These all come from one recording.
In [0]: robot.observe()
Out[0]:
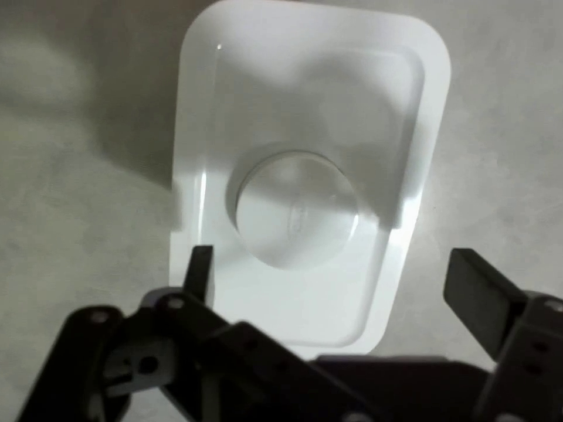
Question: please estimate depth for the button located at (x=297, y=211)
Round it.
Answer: 7 in

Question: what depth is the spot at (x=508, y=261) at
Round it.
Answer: 16 in

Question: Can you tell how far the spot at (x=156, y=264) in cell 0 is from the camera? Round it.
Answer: 15 in

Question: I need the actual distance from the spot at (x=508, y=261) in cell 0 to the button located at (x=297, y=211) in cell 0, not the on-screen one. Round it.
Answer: 11 in

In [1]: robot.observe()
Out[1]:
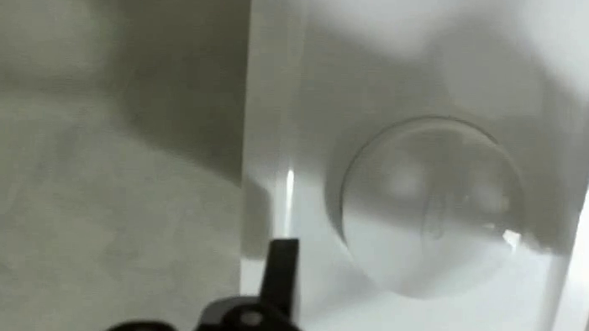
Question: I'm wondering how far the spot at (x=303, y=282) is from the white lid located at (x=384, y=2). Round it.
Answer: 3 in

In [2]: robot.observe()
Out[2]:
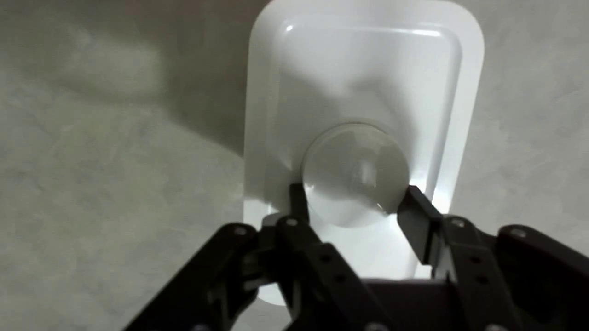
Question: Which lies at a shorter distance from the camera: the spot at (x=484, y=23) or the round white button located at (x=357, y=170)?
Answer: the round white button located at (x=357, y=170)

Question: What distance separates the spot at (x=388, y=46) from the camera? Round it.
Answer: 6 in

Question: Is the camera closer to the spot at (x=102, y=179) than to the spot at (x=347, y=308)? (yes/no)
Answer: no

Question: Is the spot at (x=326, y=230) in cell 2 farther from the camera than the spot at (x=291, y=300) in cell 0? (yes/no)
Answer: no

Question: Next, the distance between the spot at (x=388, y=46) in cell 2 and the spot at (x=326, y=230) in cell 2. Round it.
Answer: 4 in

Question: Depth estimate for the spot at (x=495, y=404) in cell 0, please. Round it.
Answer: 3 in

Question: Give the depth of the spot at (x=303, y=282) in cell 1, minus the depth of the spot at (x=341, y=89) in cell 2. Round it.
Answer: 1 in

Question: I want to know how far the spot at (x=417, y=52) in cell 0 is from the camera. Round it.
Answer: 7 in

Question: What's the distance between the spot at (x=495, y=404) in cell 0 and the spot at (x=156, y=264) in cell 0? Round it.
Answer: 13 in

